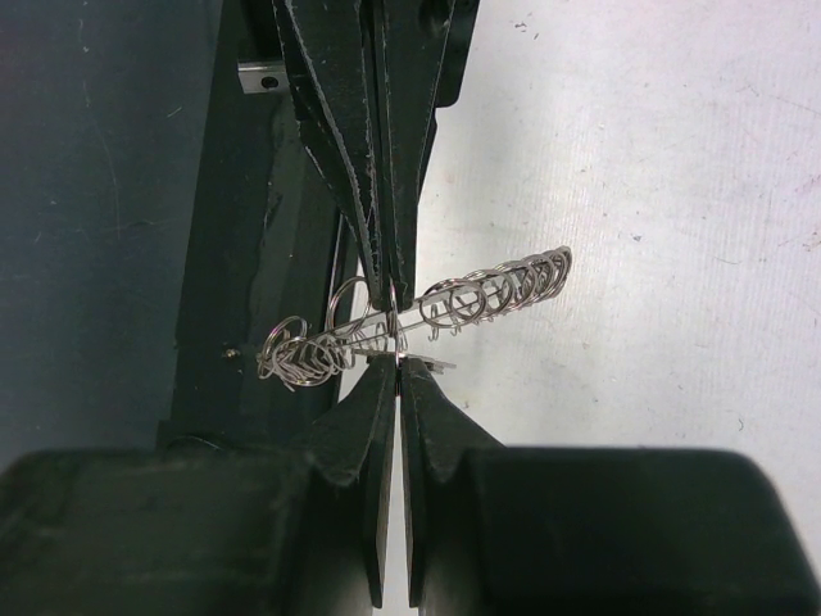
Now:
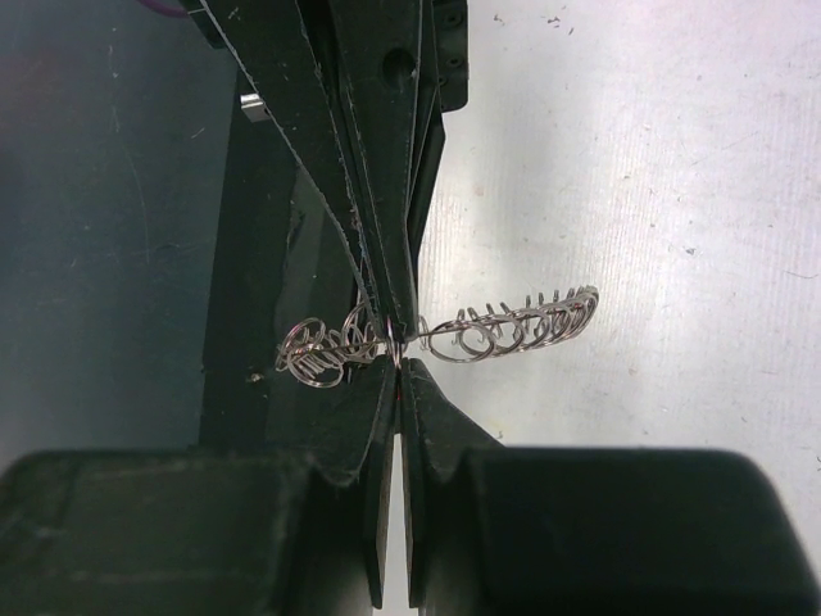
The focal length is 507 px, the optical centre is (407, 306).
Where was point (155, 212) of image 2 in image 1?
[128, 189]
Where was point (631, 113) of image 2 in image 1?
[588, 113]
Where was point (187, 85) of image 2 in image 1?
[164, 64]
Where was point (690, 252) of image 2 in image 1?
[637, 239]
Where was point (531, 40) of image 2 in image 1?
[500, 42]
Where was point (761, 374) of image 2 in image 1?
[695, 347]
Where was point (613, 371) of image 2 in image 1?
[569, 345]
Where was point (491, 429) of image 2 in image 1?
[459, 399]
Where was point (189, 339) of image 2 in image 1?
[161, 316]
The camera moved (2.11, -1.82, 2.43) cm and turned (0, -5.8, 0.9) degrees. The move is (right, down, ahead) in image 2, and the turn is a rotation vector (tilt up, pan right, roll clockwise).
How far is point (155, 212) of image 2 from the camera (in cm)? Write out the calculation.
Same point in image 1: (128, 189)
Lens distortion: small
Without the rotation = (128, 189) rotated by (0, 5.8, -0.9) degrees = (190, 198)
Disparity in x = 190 − 155 = 35 px
Pixels from centre = 190 − 407 = -217 px
Depth = (focal length × move right − pixels from centre × move ahead) / disparity = (507 × 2.11 − (-217) × 2.43) / 35 = (1069.77 − (-527.31)) / 35 = 1597.08 / 35 = 45.6 cm
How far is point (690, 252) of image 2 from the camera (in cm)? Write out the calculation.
Same point in image 1: (637, 239)
Lens distortion: small
Without the rotation = (637, 239) rotated by (0, 5.8, -0.9) degrees = (701, 231)
Disparity in y = 231 − 252 = -21 px
Pixels from centre = 231 − 306 = -75 px
Depth = (focal length × move down − pixels from centre × move ahead) / disparity = (507 × (-1.82) − (-75) × 2.43) / (-21) = (-922.74 − (-182.25)) / (-21) = -740.49 / (-21) = 35.3 cm
